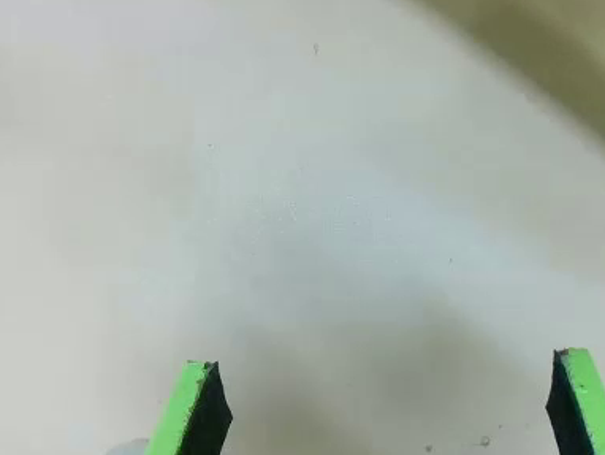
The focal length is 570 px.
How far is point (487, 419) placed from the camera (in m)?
0.238

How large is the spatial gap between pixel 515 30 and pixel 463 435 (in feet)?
0.625

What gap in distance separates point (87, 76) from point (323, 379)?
0.174 metres

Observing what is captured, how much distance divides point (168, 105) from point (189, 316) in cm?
9.3

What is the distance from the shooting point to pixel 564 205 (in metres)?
0.243

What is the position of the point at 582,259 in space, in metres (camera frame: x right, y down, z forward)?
(0.128, 0.016, 0.242)

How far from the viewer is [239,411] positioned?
0.790 feet

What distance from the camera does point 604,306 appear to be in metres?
0.240

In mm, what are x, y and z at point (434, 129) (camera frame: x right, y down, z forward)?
(58, -44, 246)

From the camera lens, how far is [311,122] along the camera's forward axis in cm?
24.8

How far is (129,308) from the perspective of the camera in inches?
9.61

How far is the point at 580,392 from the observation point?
4.09 inches

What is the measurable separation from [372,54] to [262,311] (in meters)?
0.124

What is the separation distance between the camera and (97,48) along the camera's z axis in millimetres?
251

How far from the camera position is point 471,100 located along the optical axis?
0.810ft

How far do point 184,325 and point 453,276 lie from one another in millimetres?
119

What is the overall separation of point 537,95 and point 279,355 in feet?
0.547

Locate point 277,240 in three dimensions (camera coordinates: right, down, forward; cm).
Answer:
(-1.1, 0.5, 24.5)
